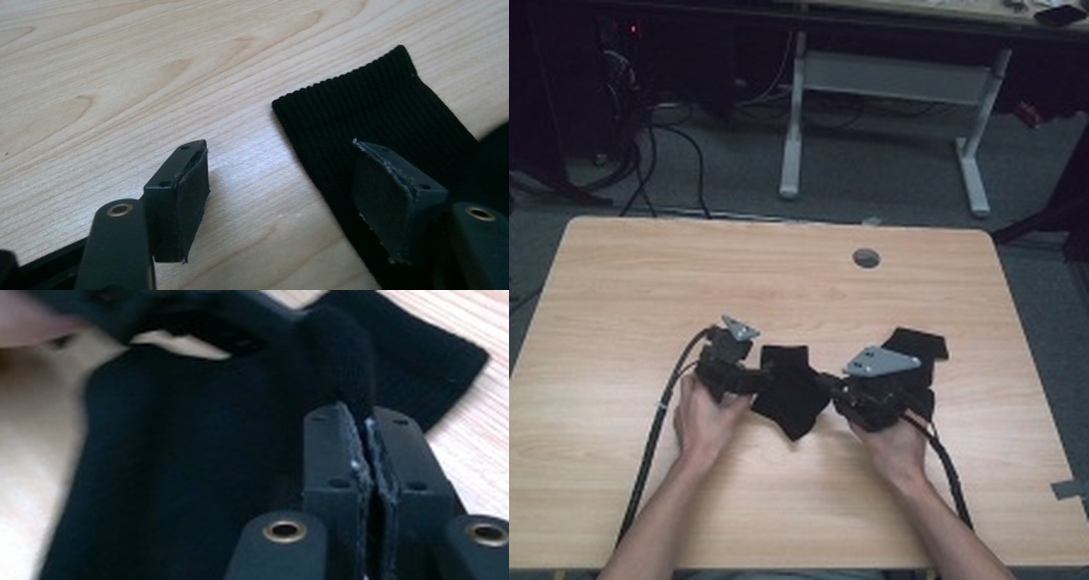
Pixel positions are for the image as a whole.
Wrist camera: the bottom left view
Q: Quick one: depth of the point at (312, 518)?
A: 7.5 cm
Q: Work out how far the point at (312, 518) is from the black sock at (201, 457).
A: 9.9 cm
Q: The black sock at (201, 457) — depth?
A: 17.0 cm
